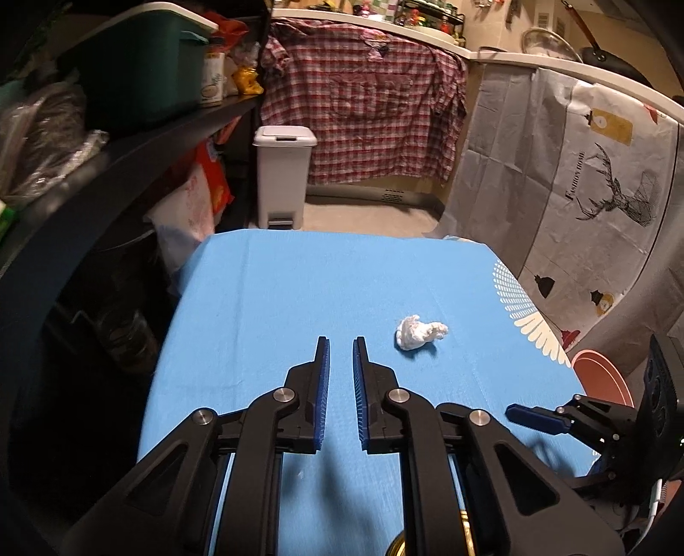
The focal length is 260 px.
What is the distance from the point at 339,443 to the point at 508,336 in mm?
233

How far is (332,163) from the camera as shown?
3.152 ft

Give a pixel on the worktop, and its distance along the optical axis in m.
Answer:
(299, 291), 0.272 m

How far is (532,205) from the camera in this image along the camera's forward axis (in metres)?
0.558

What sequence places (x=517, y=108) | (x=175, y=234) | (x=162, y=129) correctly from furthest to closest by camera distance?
(x=517, y=108) → (x=175, y=234) → (x=162, y=129)

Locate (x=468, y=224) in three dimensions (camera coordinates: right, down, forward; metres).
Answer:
(0.467, -0.199, 0.885)

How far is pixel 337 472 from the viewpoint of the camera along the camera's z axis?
5.72 inches

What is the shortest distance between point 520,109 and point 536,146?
16.8 centimetres

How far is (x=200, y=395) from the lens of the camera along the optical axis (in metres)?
0.169

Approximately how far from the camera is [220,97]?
37.8 cm

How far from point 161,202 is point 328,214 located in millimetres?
784

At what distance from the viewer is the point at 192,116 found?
27.3cm

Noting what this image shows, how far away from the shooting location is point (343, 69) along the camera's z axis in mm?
721

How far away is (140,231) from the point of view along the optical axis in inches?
11.09

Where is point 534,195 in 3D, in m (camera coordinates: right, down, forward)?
(0.516, -0.222, 0.545)

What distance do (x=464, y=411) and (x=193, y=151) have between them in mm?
624

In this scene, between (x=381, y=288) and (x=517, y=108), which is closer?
(x=381, y=288)
